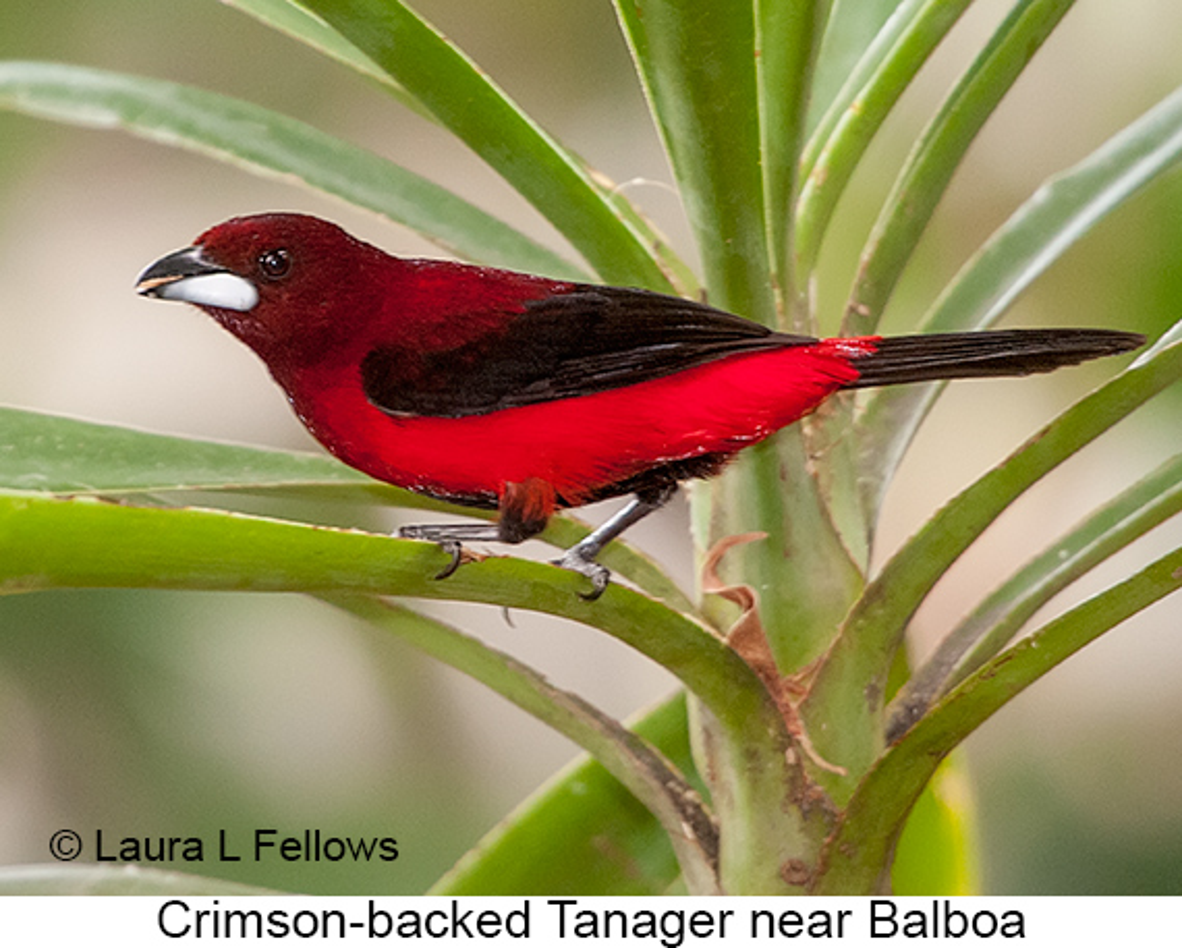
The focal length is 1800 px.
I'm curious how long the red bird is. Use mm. 168
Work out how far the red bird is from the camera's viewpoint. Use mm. 303
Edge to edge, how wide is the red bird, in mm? 44
